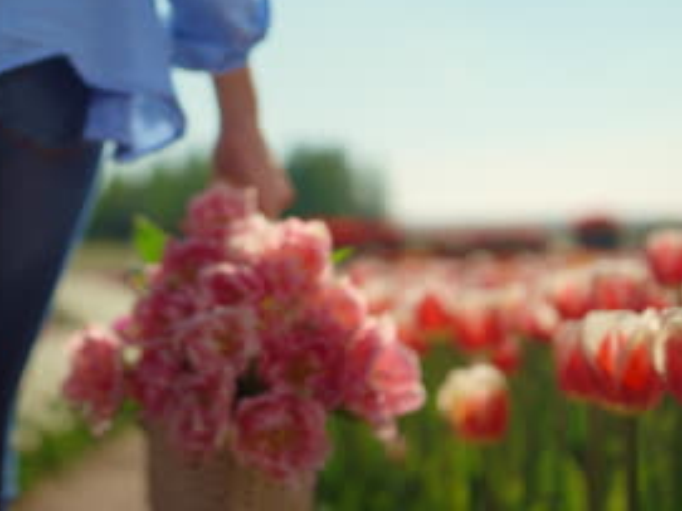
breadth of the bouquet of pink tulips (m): 0.28
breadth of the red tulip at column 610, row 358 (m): 0.08
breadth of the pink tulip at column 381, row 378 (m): 0.06
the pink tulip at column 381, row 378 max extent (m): 0.10
